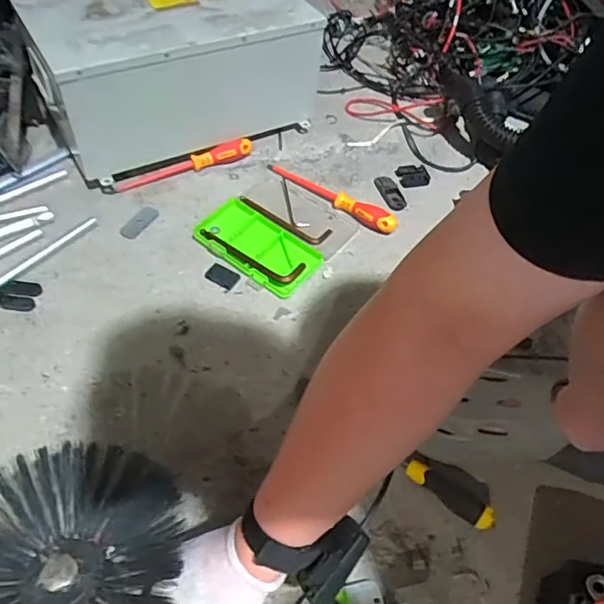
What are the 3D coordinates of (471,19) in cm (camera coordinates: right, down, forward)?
(36.1, -60.2, 112.9)

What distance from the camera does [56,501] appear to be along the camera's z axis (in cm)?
49.4

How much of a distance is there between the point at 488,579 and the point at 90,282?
0.631 m

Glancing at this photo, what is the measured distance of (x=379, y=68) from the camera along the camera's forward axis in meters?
1.142

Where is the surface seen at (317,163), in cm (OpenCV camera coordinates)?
(2.9, -25.2, 96.1)

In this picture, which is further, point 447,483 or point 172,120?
point 172,120

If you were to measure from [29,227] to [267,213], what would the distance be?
0.359m

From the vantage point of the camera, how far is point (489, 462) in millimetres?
626

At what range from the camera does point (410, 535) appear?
23.23 inches

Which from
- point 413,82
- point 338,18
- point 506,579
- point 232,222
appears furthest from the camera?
point 338,18

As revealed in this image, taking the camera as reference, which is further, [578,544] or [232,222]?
[232,222]

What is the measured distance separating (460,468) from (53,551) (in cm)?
43.8

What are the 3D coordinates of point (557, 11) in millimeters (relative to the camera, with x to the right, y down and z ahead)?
(521, -592, 1081)

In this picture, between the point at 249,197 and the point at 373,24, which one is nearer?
the point at 249,197

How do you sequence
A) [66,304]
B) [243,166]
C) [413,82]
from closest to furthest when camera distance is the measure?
[66,304] → [243,166] → [413,82]

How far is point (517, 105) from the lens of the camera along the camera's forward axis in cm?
103.0

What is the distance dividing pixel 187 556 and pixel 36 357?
37.2 cm

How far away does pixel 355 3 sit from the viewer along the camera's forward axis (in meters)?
1.306

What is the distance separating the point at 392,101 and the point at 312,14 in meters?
0.287

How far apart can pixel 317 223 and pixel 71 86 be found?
40.4 centimetres

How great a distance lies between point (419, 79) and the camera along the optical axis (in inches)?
43.42

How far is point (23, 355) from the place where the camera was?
0.681m

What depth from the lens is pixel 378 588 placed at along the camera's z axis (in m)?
0.542
